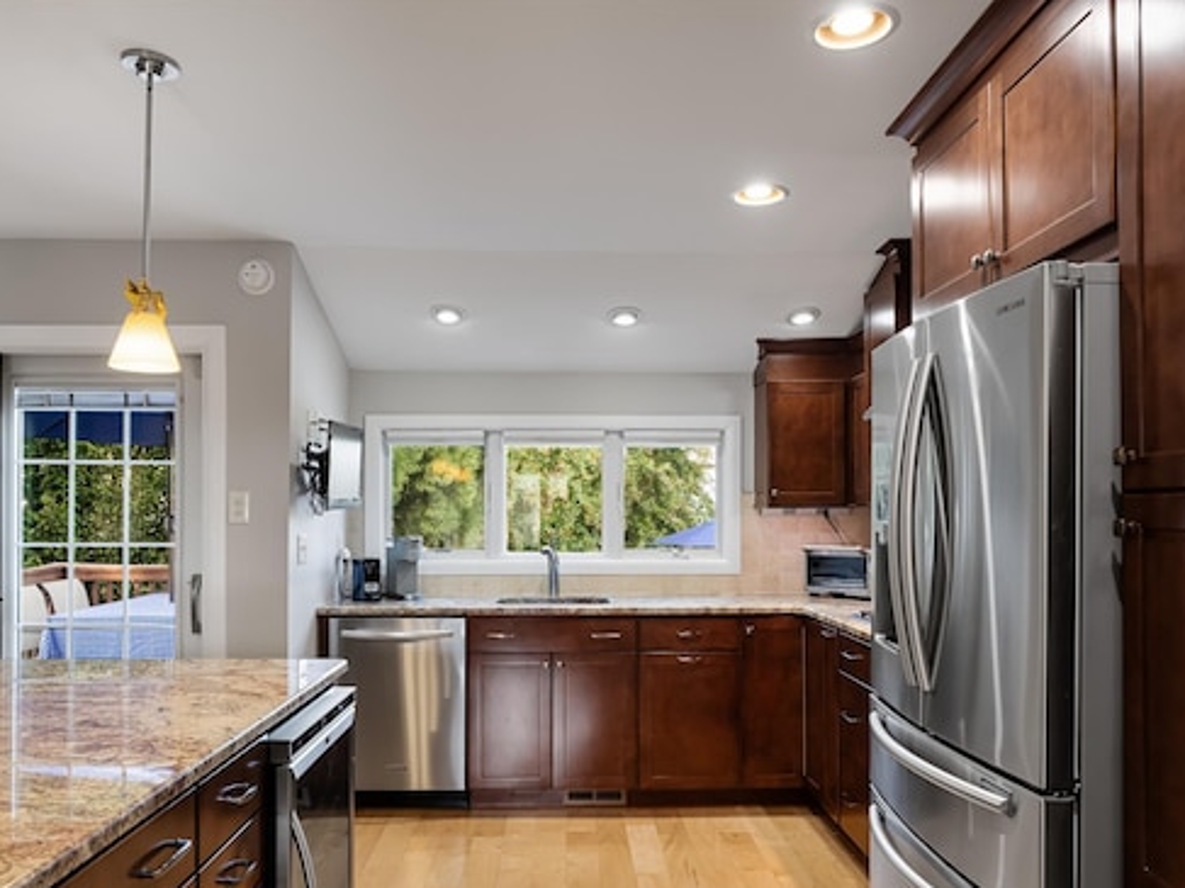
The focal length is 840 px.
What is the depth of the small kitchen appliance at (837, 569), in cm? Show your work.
Edge pixels: (804, 571), (869, 571)
True span ≈ 31.3 cm
Apparent span = 869 - 804 = 65 px
Distance from the camera = focal length × true span / apparent span = 840 × 31.3 / 65 = 404.5 cm
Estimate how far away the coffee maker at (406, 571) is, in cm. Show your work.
Edge pixels: (405, 535), (399, 599)
True span ≈ 31.6 cm
Apparent span = √((405 - 399)² + (599 - 535)²) = 64 px
Distance from the camera = focal length × true span / apparent span = 840 × 31.6 / 64 = 414.8 cm
